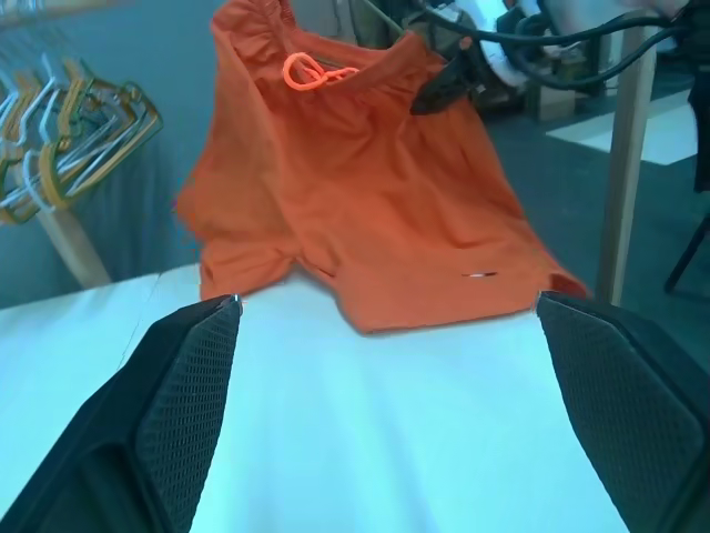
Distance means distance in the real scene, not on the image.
Determine the distance from the spot at 298,350 to the spot at 621,509. Reply in plain English. Answer: Going straight from the spot at 298,350 to the spot at 621,509 covers 0.320 m.
Which is closest to the camera between the spot at 266,301 and the spot at 114,88? Reply in plain English. Answer: From the camera's viewpoint, the closer of the spot at 266,301 and the spot at 114,88 is the spot at 266,301.
Quick one: the spot at 298,350 nearer the lens than the spot at 135,356? Answer: No
Can you estimate how far the spot at 266,301 is from the spot at 114,88? Reply in plain English. Answer: In the real scene, the spot at 114,88 and the spot at 266,301 are separated by 0.350 m, point to point.
From the viewpoint of this shot, is the spot at 472,285 under 0.3 m away? Answer: No
Where along the depth axis is the spot at 365,184, counting from the camera? Reply in plain English. Answer: Seen from the camera, the spot at 365,184 lies at a depth of 0.480 m.
Where along the depth axis is the spot at 621,509, counting from the camera? Reply in plain English. Answer: Relative to the camera, the spot at 621,509 sits at a depth of 0.074 m.
In three-dimensional space, how far apart are the spot at 135,356 and the spot at 365,184? Reply in plain English. Answer: Taking depth into account, the spot at 135,356 and the spot at 365,184 are 0.426 m apart.
